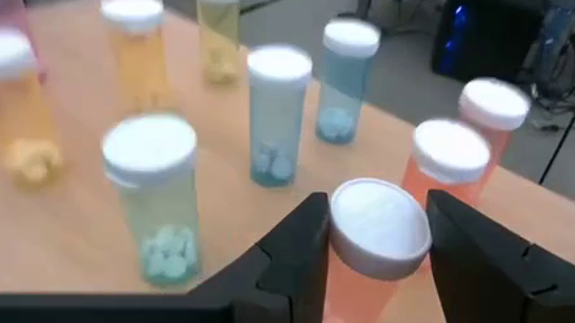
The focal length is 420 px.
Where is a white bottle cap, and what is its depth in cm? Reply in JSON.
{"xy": [147, 146], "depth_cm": 12.9}
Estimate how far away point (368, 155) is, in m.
0.23
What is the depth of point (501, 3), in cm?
208.5
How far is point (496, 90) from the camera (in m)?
0.18
